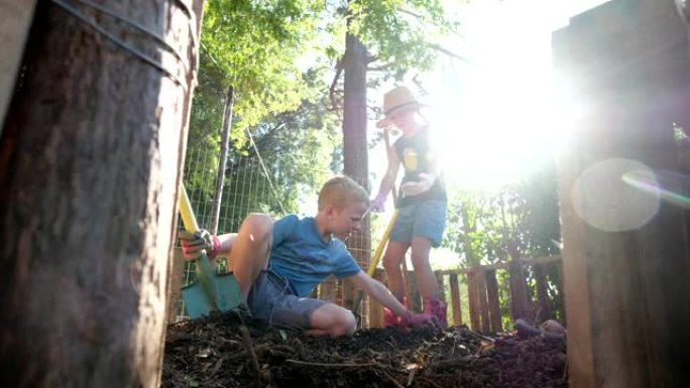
Q: How far is the straw hat at (x=396, y=104) from the gardening glove at (x=199, y=244)?
A: 5.2 feet.
Q: The wooden plank at (x=507, y=264): less than 25 feet from camera? (yes/no)
A: Yes.
Q: Could you check which is nearer to the camera, the straw hat or the gardening glove at (x=199, y=244)?
A: The gardening glove.
Q: Quick one: depth of the shovel at (x=206, y=276)?
A: 9.4 feet.
